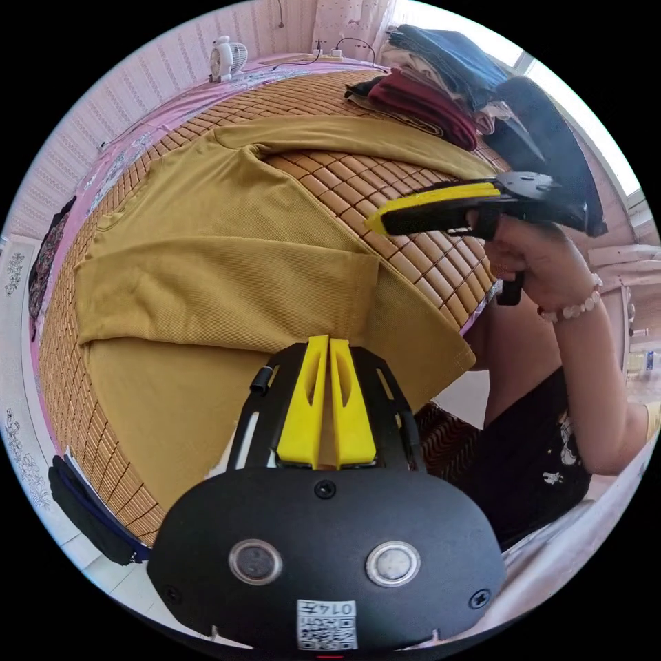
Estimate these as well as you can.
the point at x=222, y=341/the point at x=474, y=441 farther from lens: point at x=474, y=441
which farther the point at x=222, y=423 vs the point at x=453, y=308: point at x=453, y=308
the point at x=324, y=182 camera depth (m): 0.210
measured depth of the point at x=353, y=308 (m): 0.176
